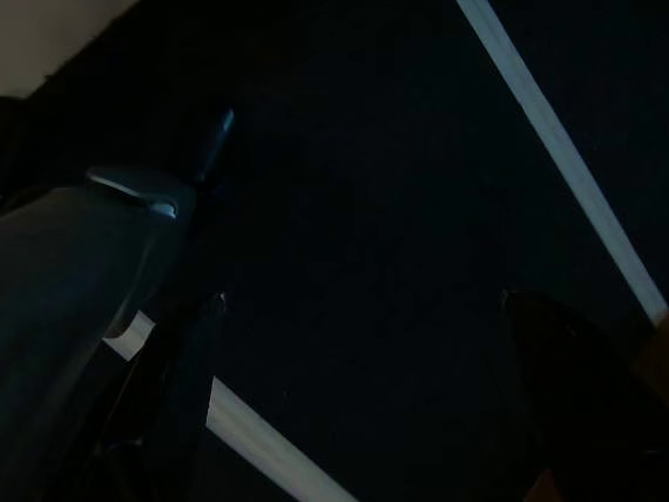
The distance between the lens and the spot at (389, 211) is 666mm.
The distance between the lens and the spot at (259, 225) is 632mm.
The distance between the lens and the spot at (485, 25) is 652mm.
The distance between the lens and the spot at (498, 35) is 658mm.
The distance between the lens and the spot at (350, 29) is 619mm.
